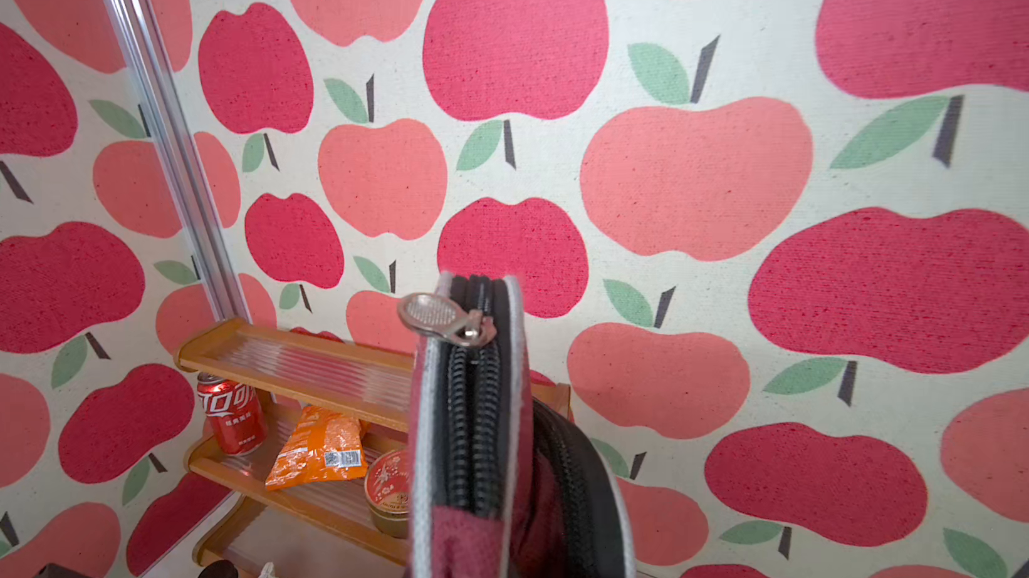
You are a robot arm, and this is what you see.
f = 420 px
> What is the true length of the red soda can at (232, 407), not its size in pixels, in cm? No need to be exact. Spell it out.
Eleven centimetres
> How far away does the red soda can at (232, 407) sit from the point where this was shot, in cm? No need to be exact. Spell it out.
Fifty-seven centimetres
